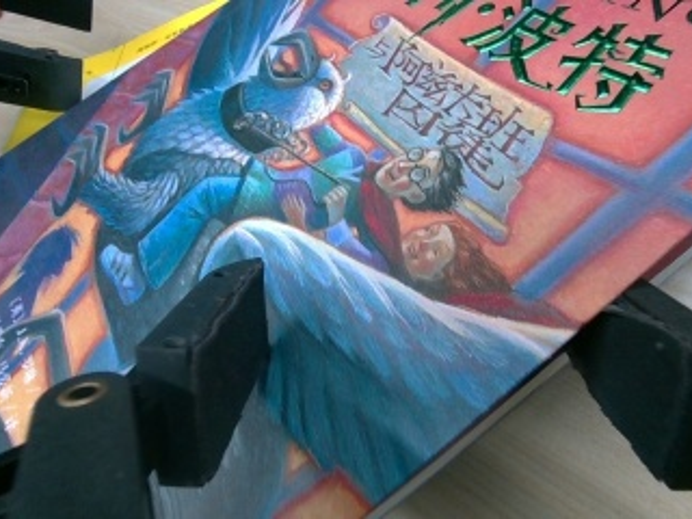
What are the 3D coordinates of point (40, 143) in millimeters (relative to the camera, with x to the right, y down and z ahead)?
(-124, -47, 198)

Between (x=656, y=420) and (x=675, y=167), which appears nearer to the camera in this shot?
(x=656, y=420)

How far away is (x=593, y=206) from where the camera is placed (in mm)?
92

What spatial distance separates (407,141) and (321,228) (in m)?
0.027

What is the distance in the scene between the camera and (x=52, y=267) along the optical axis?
0.158 m

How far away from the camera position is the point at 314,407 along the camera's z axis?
0.288 ft

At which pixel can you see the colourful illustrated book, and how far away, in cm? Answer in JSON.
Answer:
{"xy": [407, 217], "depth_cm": 9.4}

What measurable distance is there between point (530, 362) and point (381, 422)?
2.7 cm

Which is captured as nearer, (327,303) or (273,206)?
(327,303)

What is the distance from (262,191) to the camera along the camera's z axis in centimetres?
12.1

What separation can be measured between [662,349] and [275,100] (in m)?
0.117

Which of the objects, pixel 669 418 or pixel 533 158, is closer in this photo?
pixel 669 418

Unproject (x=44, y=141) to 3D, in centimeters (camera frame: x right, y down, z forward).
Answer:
(-12.2, -4.8, 19.7)

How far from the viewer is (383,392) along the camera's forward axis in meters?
0.083

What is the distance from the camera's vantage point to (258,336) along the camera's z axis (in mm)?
93

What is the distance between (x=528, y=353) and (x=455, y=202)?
0.032 metres

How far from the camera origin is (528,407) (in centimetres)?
14.4

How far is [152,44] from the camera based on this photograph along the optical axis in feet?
1.011
